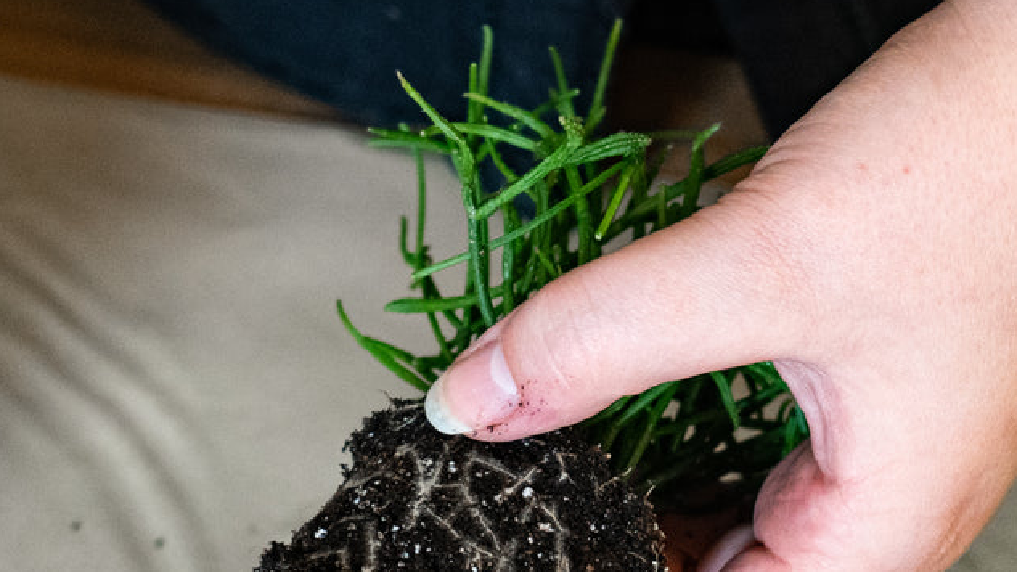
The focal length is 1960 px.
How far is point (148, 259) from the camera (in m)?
0.414
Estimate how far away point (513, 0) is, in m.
0.401
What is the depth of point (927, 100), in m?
0.276
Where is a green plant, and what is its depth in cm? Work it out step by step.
Location: (558, 230)
Edge pixels: (404, 79), (754, 489)
Size in pixels = sqrt((754 - 404)^2 + (489 - 79)^2) = 539 px
Real size: about 8.6 cm
Depth = focal length * real size / size in pixels = 1960 * 8.6 / 539 = 31.3 cm
